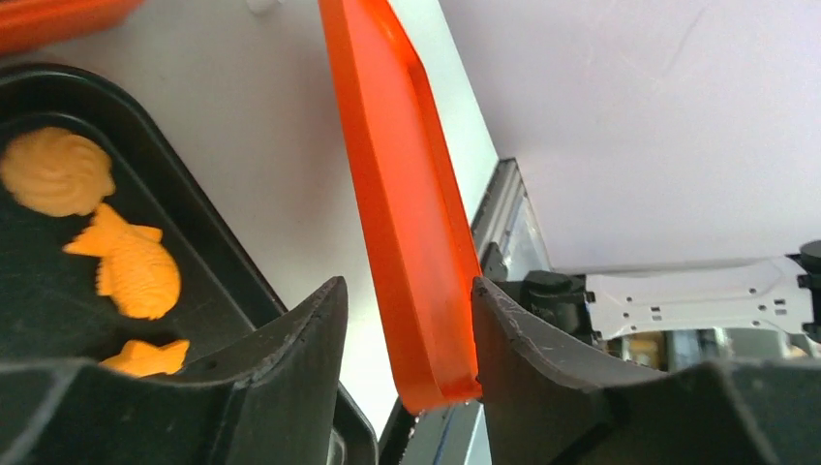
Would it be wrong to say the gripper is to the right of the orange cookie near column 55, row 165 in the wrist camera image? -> no
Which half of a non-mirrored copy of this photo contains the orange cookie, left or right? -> left
